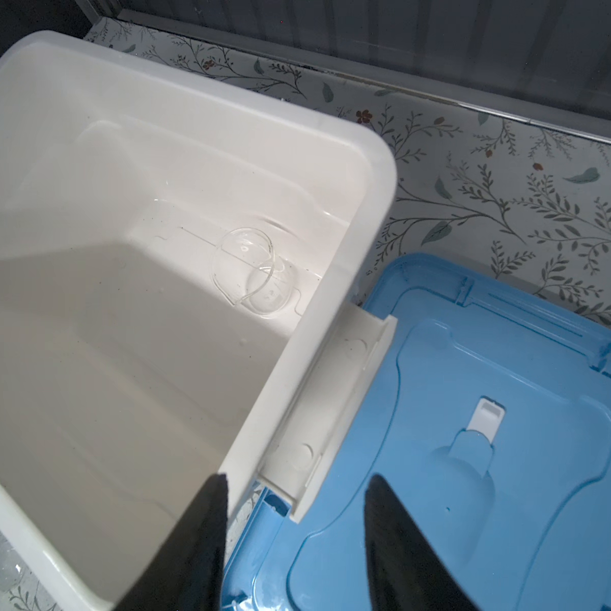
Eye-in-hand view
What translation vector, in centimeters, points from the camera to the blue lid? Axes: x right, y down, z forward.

(18.2, 14.3, 23.9)

